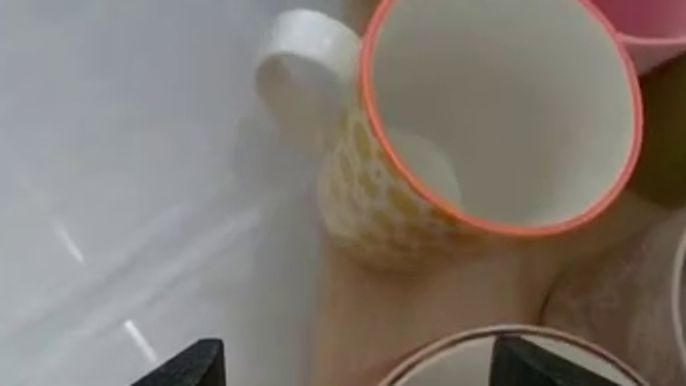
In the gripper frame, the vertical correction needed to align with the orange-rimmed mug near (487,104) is 29 millimeters up.
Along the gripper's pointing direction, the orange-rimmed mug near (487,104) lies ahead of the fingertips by 139 millimeters.
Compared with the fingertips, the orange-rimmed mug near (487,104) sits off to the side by 55 millimeters right.
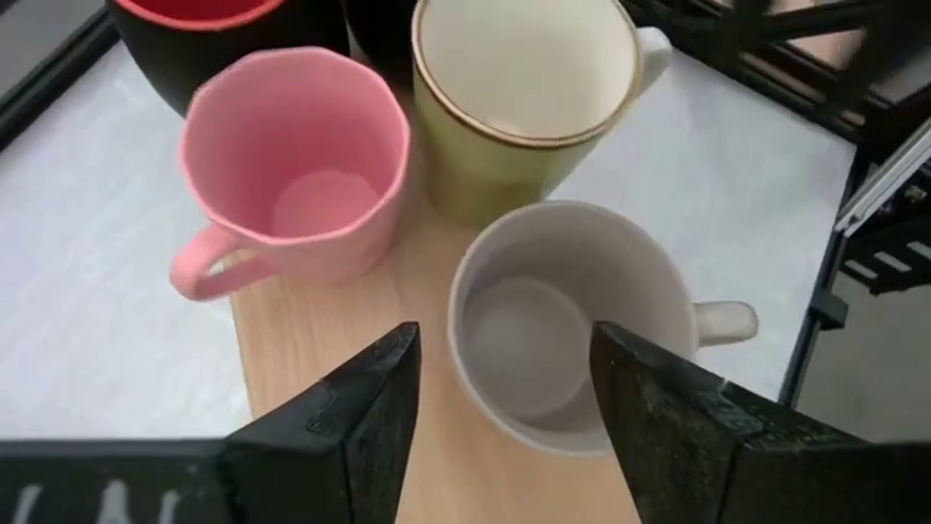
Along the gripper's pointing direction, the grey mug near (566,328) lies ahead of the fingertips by 154 millimeters.
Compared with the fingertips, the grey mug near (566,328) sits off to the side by 47 millimeters right.
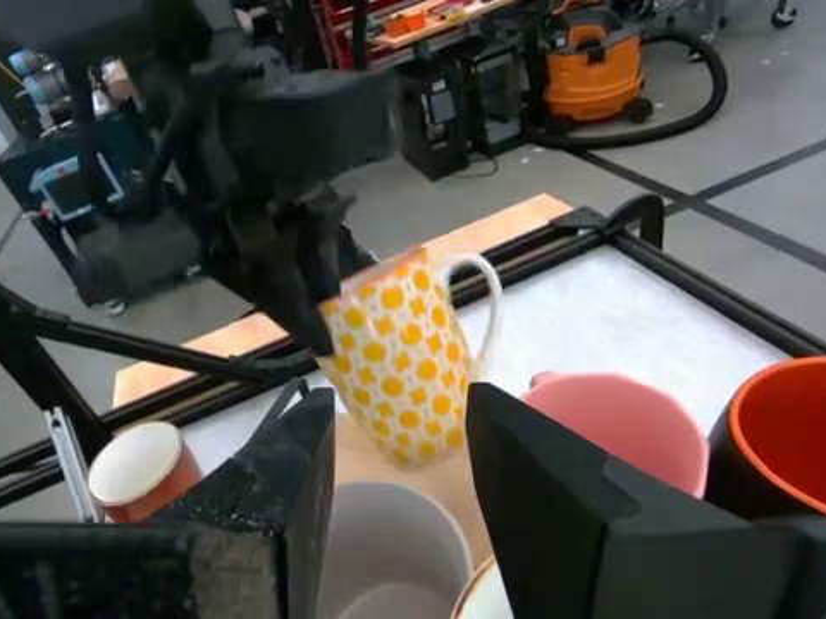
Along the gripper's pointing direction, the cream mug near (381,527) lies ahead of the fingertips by 126 millimeters.
